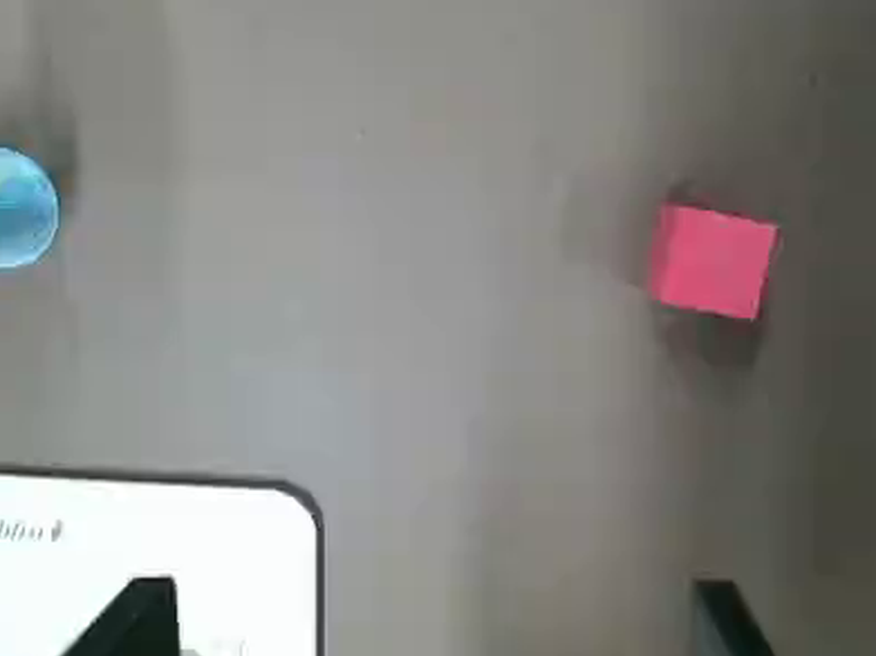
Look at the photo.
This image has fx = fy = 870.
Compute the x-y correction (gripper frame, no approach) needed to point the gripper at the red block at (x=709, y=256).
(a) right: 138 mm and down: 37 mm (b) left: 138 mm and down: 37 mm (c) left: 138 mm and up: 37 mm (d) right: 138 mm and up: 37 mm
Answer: d
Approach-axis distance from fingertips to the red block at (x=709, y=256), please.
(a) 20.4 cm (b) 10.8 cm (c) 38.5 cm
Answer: c
